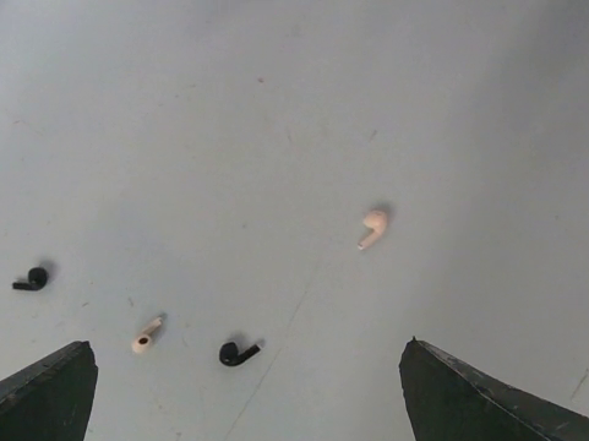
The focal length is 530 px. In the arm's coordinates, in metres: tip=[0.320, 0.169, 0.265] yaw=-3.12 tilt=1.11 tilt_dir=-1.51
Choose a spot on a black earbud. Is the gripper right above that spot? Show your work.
Black earbud: at (37, 273)
Where the gripper would land: (280, 389)
Gap right in the picture ~ -0.192 m
Gap up in the picture ~ 0.091 m
Picture right, in the arm's axes = (cos(yaw), sin(yaw)) = (cos(-3.12), sin(-3.12)) = (-1.000, -0.022)
Picture up, in the arm's axes = (-sin(yaw), cos(yaw)) = (0.022, -1.000)
Move = gap right * picture right + gap up * picture up = -0.192 * (-1.000, -0.022) + 0.091 * (0.022, -1.000) = (0.194, -0.087) m
New position = tip + move = (0.320, 0.169) + (0.194, -0.087) = (0.514, 0.082) m
Distance to move = sqrt(0.194**2 + (-0.087)**2) = 0.213 m
Lined up (within 0.02 m)? 0.213 >= 0.02, so no
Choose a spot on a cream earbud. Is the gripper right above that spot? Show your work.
Cream earbud: at (376, 221)
Where the gripper would land: (280, 389)
Gap right in the picture ~ 0.076 m
Gap up in the picture ~ 0.126 m
Picture right, in the arm's axes = (cos(yaw), sin(yaw)) = (cos(-3.12), sin(-3.12)) = (-1.000, -0.022)
Picture up, in the arm's axes = (-sin(yaw), cos(yaw)) = (0.022, -1.000)
Move = gap right * picture right + gap up * picture up = 0.076 * (-1.000, -0.022) + 0.126 * (0.022, -1.000) = (-0.073, -0.128) m
New position = tip + move = (0.320, 0.169) + (-0.073, -0.128) = (0.247, 0.041) m
Distance to move = sqrt((-0.073)**2 + (-0.128)**2) = 0.147 m
Lined up (within 0.02 m)? 0.147 >= 0.02, so no
